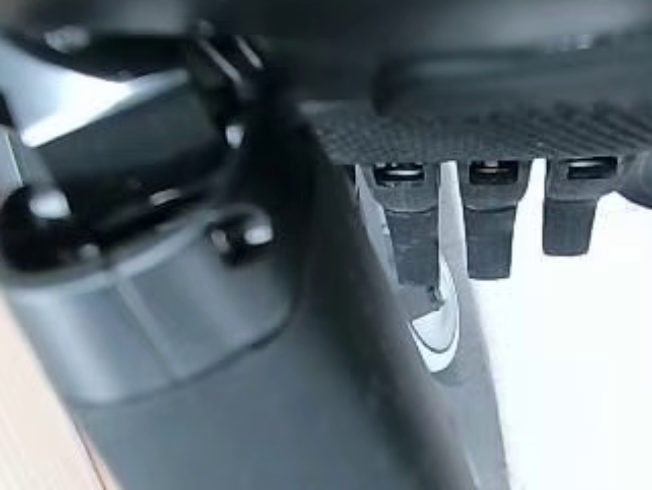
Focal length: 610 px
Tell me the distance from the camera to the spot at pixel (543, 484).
57.6 centimeters.
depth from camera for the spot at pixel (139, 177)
6.1 centimeters.
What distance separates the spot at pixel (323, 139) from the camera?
7.8 centimeters.
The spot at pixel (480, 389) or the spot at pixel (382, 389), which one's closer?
The spot at pixel (382, 389).
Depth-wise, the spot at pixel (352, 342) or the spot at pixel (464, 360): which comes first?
The spot at pixel (352, 342).
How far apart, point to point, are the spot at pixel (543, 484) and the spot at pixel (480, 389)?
11.9 centimeters.
